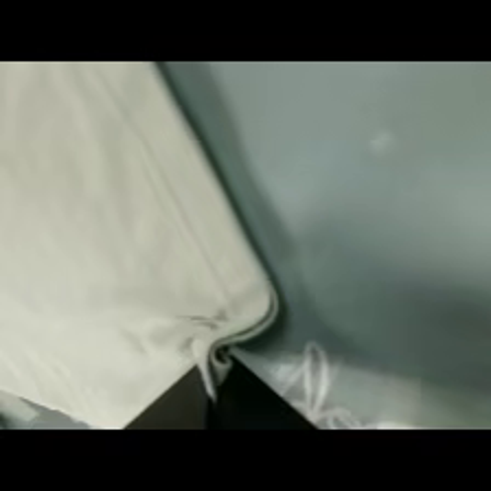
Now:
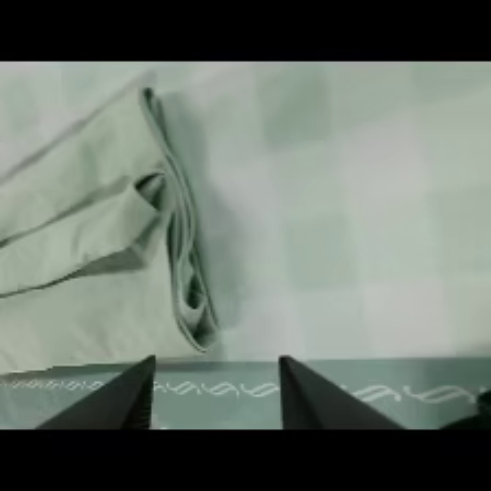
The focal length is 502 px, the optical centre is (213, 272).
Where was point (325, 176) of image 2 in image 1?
out of view
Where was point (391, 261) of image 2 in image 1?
out of view
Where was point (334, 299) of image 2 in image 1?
out of view
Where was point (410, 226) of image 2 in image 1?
out of view
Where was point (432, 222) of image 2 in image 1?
out of view
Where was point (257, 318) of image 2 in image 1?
out of view
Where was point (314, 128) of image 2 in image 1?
out of view
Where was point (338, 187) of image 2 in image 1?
out of view
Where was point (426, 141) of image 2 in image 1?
out of view
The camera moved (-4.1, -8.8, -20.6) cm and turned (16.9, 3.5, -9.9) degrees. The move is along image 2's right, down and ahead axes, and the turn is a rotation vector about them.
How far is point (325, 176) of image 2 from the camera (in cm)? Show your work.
In image 1: out of view, so can't triangulate
Depth by eye: about 27.9 cm
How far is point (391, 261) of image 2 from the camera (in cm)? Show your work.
In image 1: out of view, so can't triangulate
Depth by eye: about 26.7 cm
